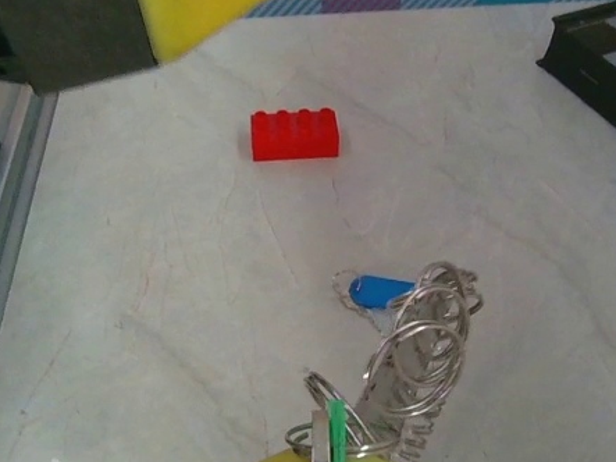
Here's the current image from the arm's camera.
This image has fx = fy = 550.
Ignore everything else; how wide is the red block?
(A) 15.4 cm
(B) 3.4 cm
(C) 1.6 cm
(D) 7.2 cm
-> B
Range to the red block?
(A) 324.6 cm
(B) 39.5 cm
(C) 160.9 cm
(D) 79.7 cm
-> B
Sanity check: how long is the red block really?
(A) 11.0 cm
(B) 6.2 cm
-> B
